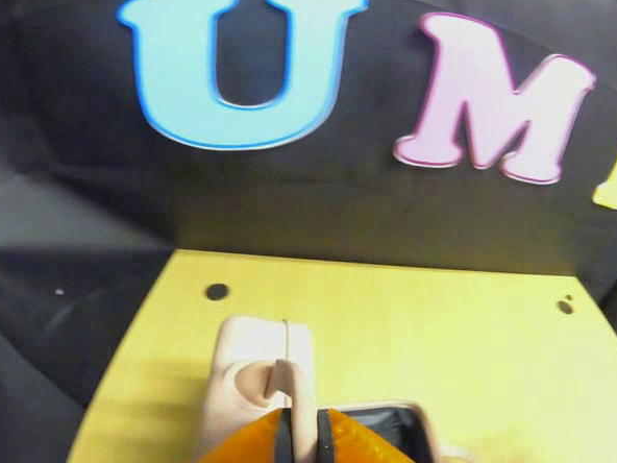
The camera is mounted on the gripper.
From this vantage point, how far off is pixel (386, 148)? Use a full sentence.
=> The z-distance from the camera to pixel (386, 148) is 521 mm.
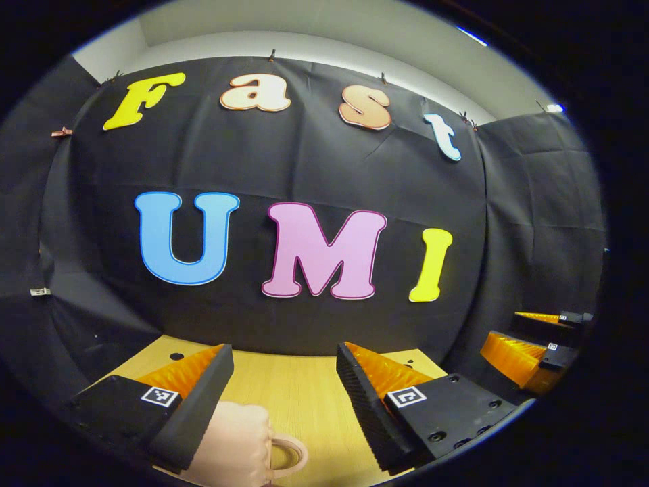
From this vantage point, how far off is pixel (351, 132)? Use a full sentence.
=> The z-distance from the camera to pixel (351, 132) is 622 mm.
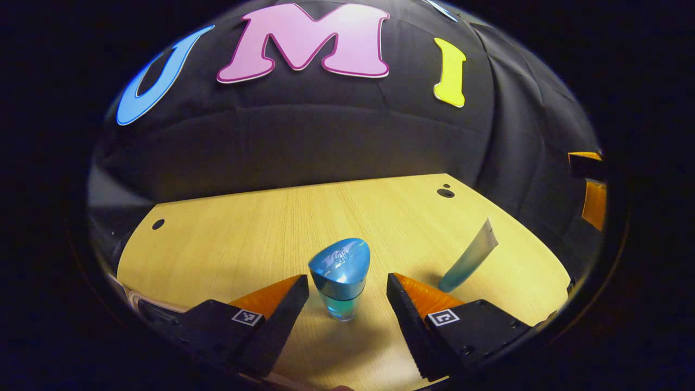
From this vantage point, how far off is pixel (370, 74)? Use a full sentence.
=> The z-distance from the camera to pixel (370, 74) is 283 mm.
